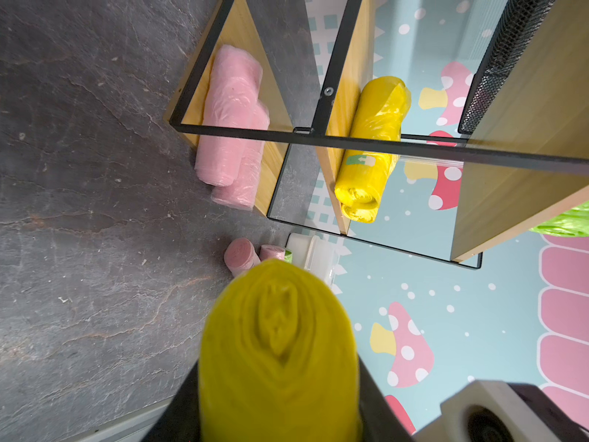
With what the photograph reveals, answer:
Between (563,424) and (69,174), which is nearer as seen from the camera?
(563,424)

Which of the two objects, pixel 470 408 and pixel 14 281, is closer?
pixel 470 408

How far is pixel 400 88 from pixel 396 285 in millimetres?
621

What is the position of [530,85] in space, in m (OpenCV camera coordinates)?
(0.231, -0.125, 0.258)

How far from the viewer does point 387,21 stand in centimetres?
53.8

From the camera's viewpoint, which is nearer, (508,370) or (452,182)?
(508,370)

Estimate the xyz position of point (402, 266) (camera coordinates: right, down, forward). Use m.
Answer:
(0.321, 0.129, 0.776)

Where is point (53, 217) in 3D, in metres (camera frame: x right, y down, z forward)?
(-0.185, -0.002, 0.176)

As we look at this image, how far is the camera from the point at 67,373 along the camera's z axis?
0.208m

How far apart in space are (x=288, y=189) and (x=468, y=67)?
0.484 meters

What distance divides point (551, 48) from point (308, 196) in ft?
1.945

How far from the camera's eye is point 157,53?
0.229 m

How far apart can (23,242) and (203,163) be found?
0.160 meters

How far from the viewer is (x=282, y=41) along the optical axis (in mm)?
452

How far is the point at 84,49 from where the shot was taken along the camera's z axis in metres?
0.172

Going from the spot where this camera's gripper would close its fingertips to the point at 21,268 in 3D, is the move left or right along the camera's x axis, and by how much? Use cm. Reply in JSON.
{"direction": "left", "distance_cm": 19.0}

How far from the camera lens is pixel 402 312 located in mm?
734

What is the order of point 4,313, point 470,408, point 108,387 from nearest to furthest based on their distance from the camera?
1. point 470,408
2. point 4,313
3. point 108,387

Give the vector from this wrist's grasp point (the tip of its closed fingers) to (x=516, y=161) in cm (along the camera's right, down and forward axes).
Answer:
(13.9, -8.1, 6.0)

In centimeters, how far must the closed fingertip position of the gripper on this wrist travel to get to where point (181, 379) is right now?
35.8

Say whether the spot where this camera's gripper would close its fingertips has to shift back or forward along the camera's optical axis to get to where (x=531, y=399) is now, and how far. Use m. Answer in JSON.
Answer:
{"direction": "forward", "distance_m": 0.023}

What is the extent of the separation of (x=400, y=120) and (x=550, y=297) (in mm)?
725

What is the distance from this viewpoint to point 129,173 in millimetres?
225

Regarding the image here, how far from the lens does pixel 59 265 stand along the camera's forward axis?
7.29 inches

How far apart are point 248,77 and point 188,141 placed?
98 mm

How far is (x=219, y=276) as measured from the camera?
406mm

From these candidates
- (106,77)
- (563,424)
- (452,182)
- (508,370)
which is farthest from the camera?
(452,182)
